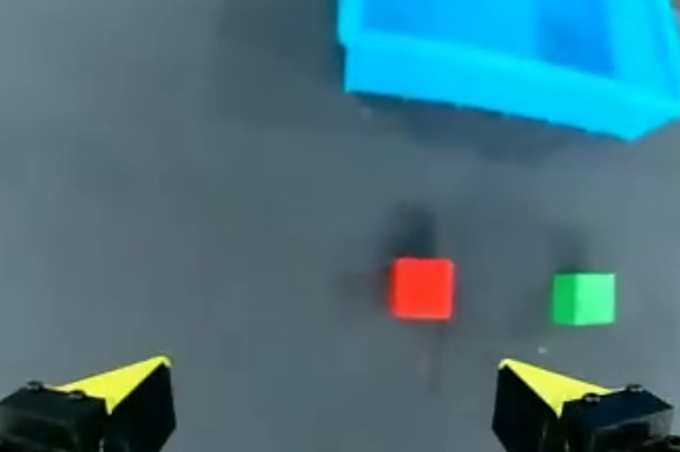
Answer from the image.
**Question:** Camera distance of the red cube?
**Answer:** roughly 229 millimetres

**Question:** Tell me how wide the red cube is.
**Answer:** roughly 36 millimetres

**Question:** If you stretched a string from the table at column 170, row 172 straight to the red cube at column 421, row 288, how long would it be?
**Answer:** roughly 165 millimetres

